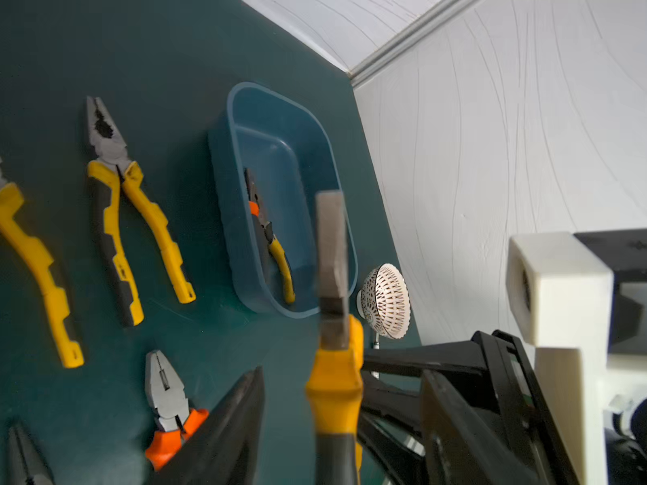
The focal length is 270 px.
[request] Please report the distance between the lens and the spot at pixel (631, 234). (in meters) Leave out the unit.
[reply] 0.090
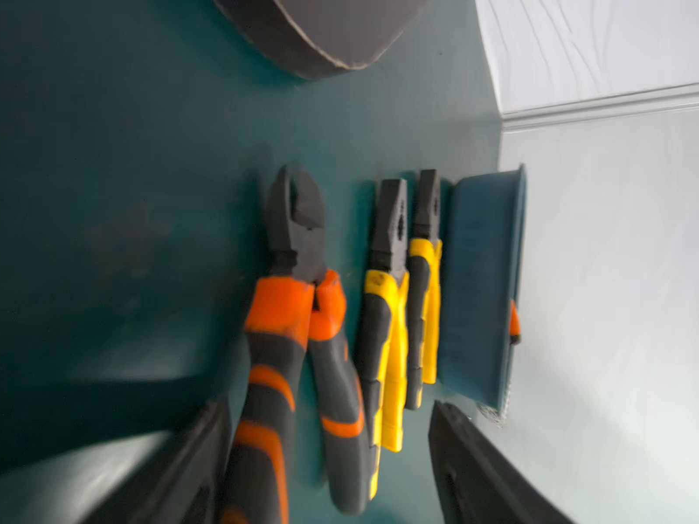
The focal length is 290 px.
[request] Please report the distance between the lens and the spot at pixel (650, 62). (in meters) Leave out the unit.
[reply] 0.483
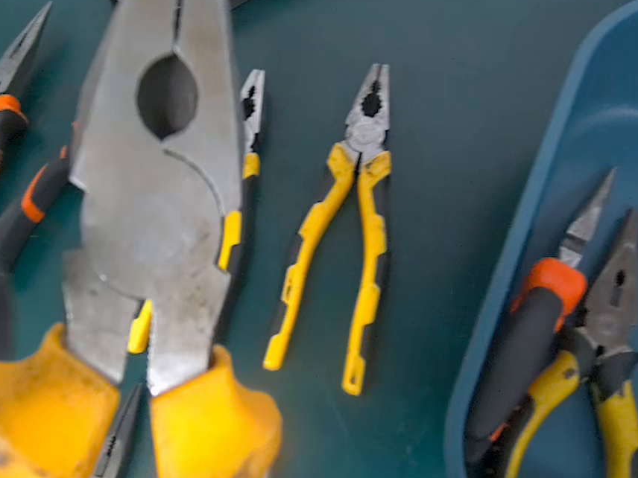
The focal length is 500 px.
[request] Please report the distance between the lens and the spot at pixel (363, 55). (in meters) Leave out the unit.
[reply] 0.344
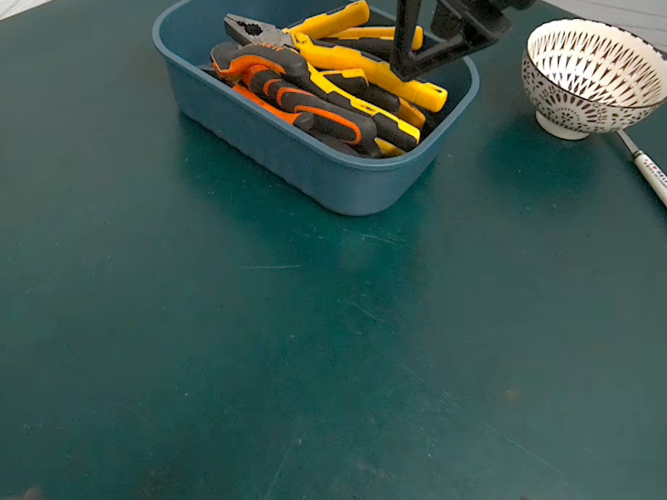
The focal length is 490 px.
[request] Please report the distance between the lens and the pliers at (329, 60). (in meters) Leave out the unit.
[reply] 0.360
